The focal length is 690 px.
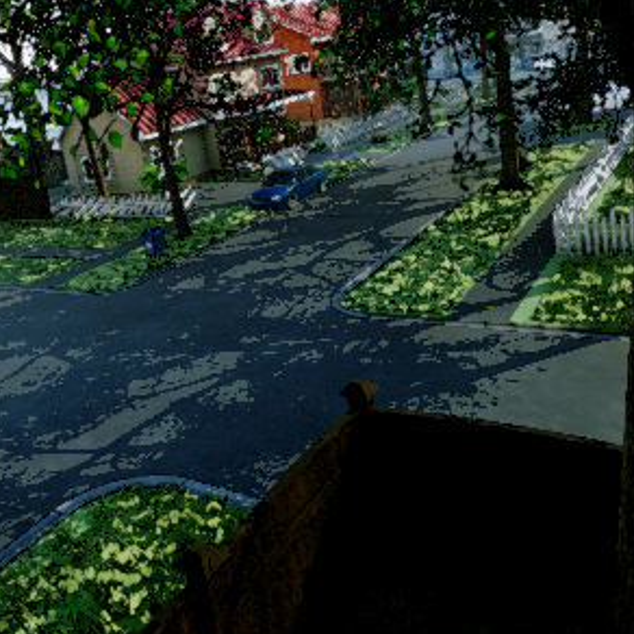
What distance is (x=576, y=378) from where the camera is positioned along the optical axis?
41.7ft

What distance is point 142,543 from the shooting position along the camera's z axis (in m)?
9.48

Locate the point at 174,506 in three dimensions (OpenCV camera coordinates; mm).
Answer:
(-2096, 2659, 10286)

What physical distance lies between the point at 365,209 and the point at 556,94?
1150 centimetres

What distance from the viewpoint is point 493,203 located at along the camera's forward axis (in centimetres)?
2429

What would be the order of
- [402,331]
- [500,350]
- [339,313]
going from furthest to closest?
1. [339,313]
2. [402,331]
3. [500,350]

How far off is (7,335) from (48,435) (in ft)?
21.6

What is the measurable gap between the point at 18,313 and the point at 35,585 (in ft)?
40.7

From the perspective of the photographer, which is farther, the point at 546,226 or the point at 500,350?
the point at 546,226

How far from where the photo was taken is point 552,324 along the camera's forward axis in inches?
582

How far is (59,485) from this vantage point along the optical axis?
36.2 feet

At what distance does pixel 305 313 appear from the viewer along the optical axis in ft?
55.4

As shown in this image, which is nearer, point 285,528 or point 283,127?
point 285,528

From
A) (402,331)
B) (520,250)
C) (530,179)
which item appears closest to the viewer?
(402,331)

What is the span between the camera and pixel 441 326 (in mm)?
15319

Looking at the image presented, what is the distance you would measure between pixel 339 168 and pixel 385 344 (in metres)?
21.8

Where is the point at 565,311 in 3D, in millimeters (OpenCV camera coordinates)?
(4781, -259, 15182)

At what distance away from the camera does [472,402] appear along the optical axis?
12284mm

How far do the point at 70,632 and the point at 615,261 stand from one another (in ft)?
45.5

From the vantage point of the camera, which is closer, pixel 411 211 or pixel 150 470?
pixel 150 470

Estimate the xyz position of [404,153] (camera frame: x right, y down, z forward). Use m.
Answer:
(4.47, -8.80, 37.24)

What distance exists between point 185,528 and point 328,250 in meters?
13.2

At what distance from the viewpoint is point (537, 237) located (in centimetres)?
1994
